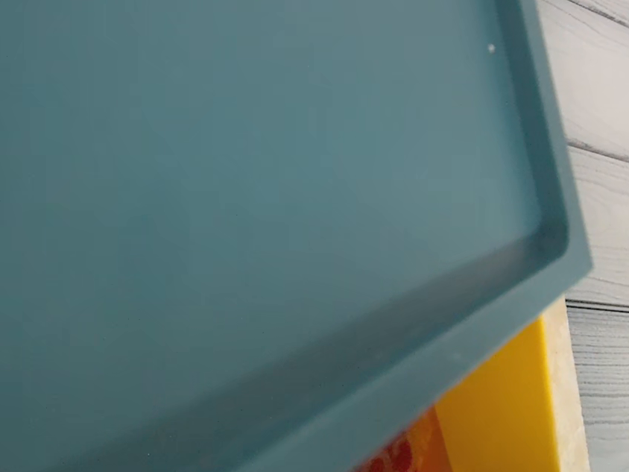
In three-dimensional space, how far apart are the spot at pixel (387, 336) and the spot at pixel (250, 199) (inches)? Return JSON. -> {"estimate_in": 0.9}
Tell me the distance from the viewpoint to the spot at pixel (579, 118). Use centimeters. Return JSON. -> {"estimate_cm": 66.9}
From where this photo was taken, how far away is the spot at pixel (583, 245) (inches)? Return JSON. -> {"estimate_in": 3.7}
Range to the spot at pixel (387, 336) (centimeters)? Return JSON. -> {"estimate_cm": 6.1}
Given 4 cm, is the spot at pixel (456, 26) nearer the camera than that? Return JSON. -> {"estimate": false}
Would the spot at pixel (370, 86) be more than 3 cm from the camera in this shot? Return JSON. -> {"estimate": true}
